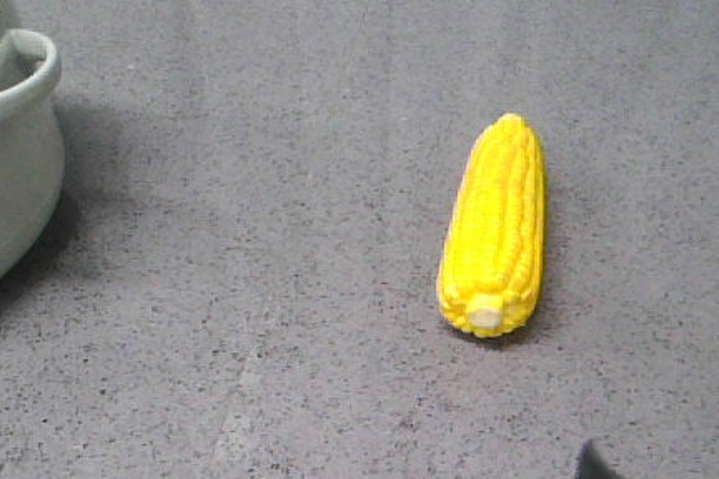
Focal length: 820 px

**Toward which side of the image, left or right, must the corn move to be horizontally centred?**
left

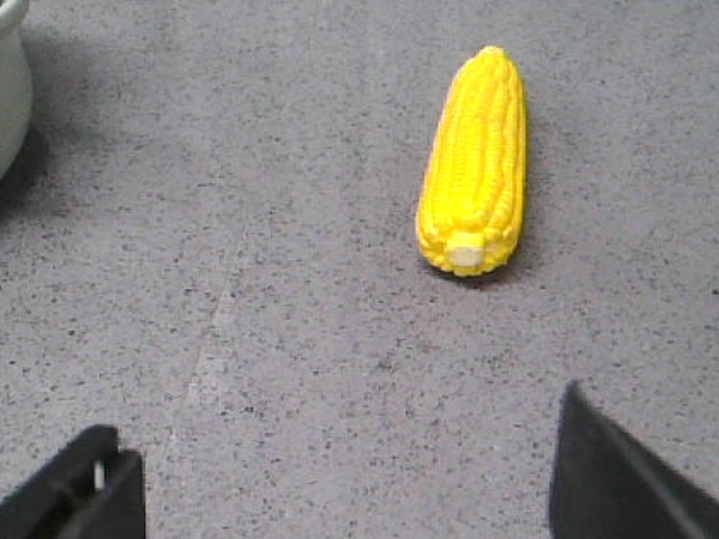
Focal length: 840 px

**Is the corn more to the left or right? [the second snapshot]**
right

